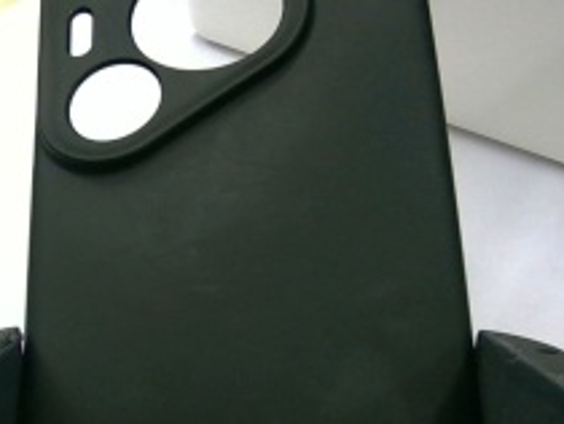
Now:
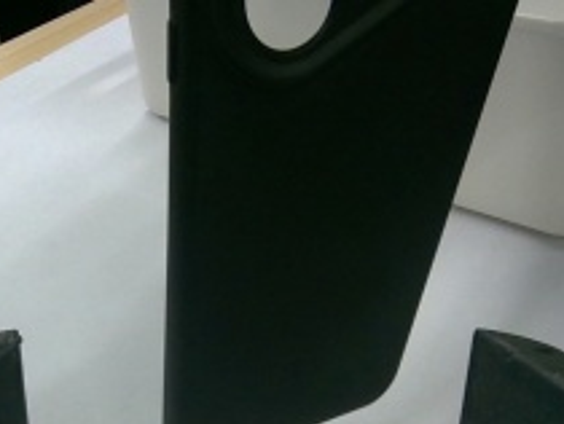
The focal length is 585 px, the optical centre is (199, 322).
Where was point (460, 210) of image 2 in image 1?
[538, 161]
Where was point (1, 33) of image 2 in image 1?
out of view
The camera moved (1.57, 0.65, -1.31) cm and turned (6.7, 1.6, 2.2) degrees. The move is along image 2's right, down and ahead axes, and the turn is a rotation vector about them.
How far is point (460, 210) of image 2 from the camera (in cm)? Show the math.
Match in image 1: (538, 161)
Lens distortion: small
Without the rotation = (538, 161) rotated by (-6.7, -1.6, -2.2) degrees = (503, 223)
Parallax in x = 503 - 460 = 43 px
Pixels from centre = 503 - 199 = 304 px
Depth = (focal length · move right - pixels from centre · move ahead) / parallax = (585 · 1.57 - 304 · (-1.31)) / 43 = (918.45 - (-398.24)) / 43 = 1316.69 / 43 = 30.6 cm
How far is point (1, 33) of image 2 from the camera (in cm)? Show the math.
Match in image 1: out of view, so can't triangulate
Depth ≈ 142.0 cm
